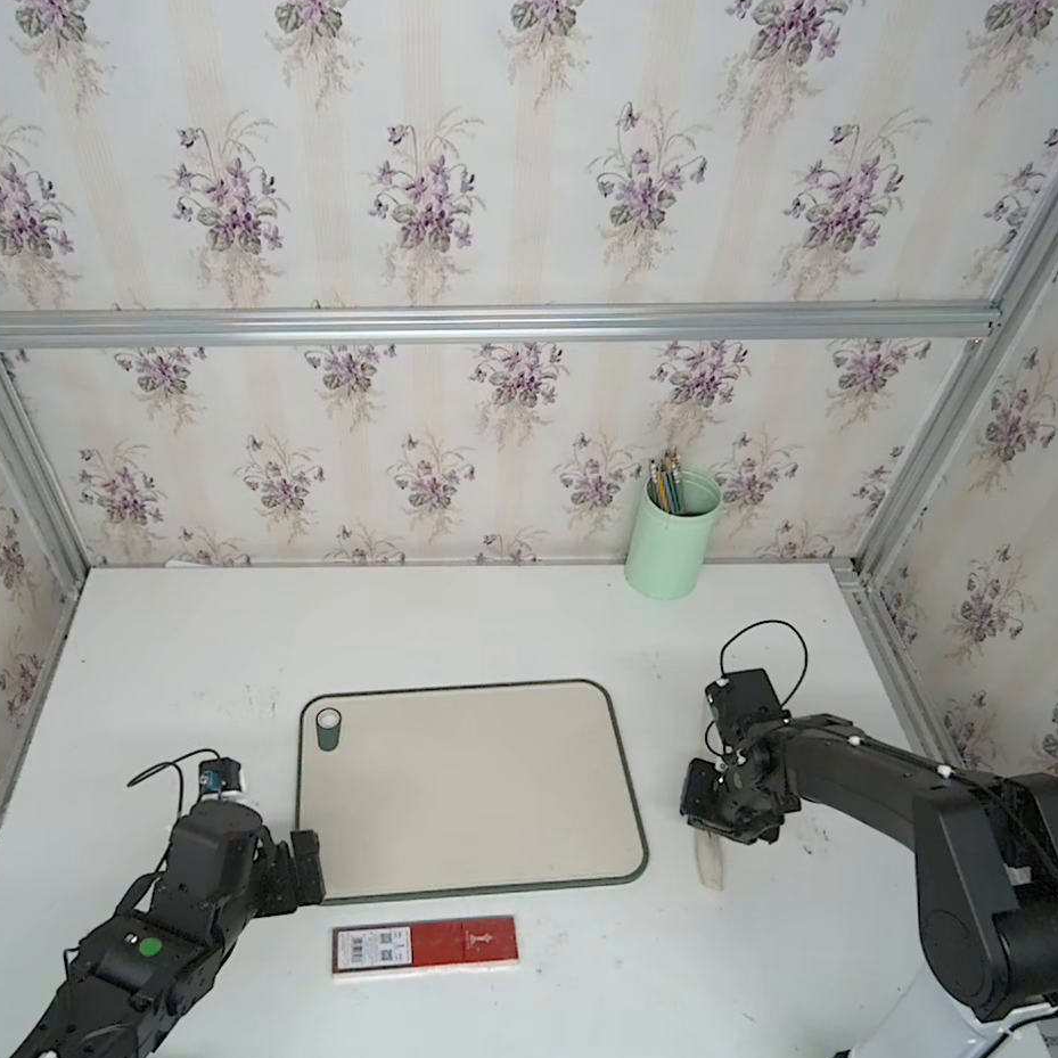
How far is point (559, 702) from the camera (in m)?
1.067
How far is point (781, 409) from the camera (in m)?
1.096
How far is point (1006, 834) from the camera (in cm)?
53.4
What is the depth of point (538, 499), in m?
1.197
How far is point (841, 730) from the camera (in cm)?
69.3
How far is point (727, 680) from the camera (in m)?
0.818
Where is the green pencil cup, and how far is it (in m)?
(666, 556), 1.144 m
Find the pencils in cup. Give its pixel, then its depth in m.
(664, 485), 1.109 m
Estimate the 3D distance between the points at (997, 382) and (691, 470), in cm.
36.6
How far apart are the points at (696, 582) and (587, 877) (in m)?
0.506
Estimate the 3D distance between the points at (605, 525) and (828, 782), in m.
0.652
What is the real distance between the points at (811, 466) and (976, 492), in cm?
20.2
